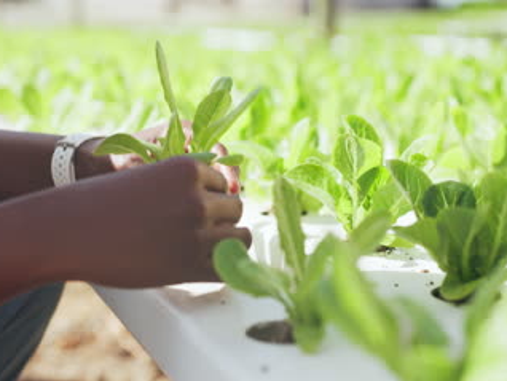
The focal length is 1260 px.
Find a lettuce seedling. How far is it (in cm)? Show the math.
Location: (286, 281)
Edges: (276, 180), (305, 351)
Size in pixels = √((305 − 276)² + (351 − 180)²) = 173 px
Actual size ≈ 10.4 cm
Depth = focal length × actual size / size in pixels = 1260 × 10.4 / 173 = 75.7 cm
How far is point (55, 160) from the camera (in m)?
1.062
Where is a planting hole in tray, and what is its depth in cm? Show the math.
Location: (273, 332)
Edges: (247, 330), (292, 333)
Size in pixels = √((292 − 247)² + (333 − 330)²) = 45 px
Actual size ≈ 2.8 cm
Depth = focal length × actual size / size in pixels = 1260 × 2.8 / 45 = 78.4 cm
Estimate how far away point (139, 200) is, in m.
0.778
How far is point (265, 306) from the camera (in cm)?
82.5
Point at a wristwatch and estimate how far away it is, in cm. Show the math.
Location: (67, 157)
Edges: (55, 184), (78, 133)
Size in pixels = √((78 − 55)² + (184 − 133)²) = 56 px
Actual size ≈ 4.7 cm
Depth = focal length × actual size / size in pixels = 1260 × 4.7 / 56 = 105.8 cm
